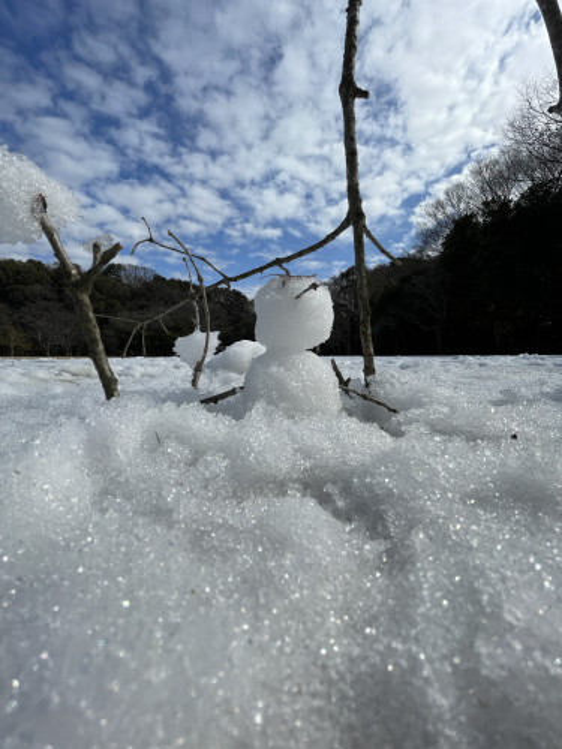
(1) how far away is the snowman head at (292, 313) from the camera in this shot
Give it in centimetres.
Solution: It's 41.7 cm away.
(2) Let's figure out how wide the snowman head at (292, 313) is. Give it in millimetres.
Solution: 69 mm, roughly.
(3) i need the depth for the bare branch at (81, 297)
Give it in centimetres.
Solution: 42.2 cm, roughly.
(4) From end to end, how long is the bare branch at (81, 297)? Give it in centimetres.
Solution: I'd guess 19.5 cm.
